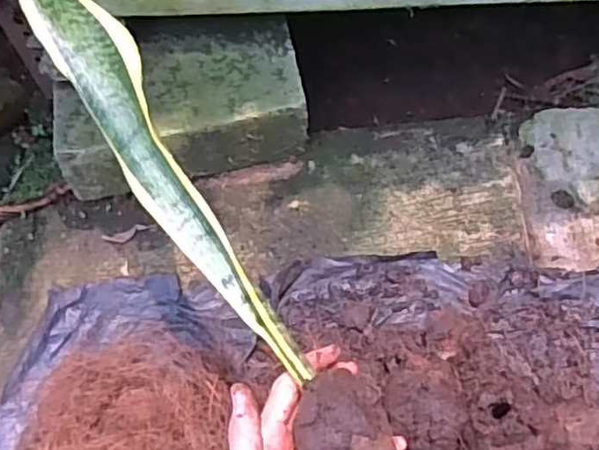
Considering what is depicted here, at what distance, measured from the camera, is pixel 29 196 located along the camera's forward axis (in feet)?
2.496

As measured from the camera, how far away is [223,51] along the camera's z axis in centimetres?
75.4

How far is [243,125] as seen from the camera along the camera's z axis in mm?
695

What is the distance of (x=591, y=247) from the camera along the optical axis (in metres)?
0.659

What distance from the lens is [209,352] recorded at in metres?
0.619

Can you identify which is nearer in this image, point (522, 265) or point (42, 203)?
point (522, 265)

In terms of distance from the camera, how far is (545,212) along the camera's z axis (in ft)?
2.251

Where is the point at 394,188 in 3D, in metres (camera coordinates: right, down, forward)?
(0.105, -0.041, 0.715)

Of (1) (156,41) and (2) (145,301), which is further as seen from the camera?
(1) (156,41)

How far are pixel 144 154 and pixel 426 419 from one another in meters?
0.297

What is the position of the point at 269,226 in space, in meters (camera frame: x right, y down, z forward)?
(-0.030, 0.001, 0.709)

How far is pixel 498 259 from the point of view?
66.2 cm

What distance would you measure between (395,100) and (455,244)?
33.8 centimetres

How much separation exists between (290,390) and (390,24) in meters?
0.645

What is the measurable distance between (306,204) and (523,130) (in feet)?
0.881

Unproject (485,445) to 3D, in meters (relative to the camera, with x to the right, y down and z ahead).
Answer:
(0.147, 0.172, 0.513)

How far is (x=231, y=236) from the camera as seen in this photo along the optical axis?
70.8cm

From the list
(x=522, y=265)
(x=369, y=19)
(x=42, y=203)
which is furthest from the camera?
(x=369, y=19)

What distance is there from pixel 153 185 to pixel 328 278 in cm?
25.9

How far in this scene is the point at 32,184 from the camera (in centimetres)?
77.2

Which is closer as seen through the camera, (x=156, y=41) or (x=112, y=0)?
(x=112, y=0)

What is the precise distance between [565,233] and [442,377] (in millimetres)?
236

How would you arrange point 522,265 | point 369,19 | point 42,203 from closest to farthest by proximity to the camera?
point 522,265, point 42,203, point 369,19
